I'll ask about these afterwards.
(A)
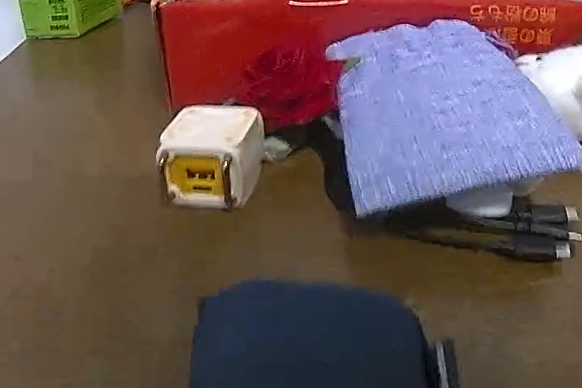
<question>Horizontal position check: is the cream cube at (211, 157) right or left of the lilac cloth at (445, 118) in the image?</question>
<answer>Left</answer>
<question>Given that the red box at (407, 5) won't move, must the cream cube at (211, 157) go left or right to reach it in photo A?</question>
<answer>Right</answer>
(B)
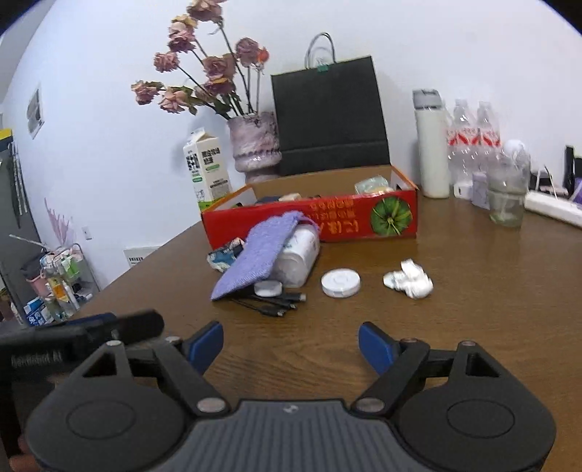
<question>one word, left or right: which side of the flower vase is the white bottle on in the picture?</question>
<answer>Right</answer>
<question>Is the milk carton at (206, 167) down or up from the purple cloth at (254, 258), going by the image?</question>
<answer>Up</answer>
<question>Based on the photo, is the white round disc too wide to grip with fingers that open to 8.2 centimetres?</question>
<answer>No</answer>
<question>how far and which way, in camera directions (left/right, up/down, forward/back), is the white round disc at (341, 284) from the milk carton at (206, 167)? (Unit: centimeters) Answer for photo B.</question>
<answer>Right: 24.8 centimetres, down: 23.6 centimetres and back: 31.7 centimetres</answer>
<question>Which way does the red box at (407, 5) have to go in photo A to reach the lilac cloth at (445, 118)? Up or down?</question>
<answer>Down</answer>
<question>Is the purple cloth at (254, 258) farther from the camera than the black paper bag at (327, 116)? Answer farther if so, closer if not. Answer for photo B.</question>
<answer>Closer</answer>
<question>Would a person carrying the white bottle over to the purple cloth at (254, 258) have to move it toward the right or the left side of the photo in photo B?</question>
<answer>Left</answer>
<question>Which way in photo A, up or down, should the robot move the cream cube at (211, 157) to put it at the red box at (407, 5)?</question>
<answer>Up</answer>
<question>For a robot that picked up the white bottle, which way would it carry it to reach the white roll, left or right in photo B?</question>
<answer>Left</answer>
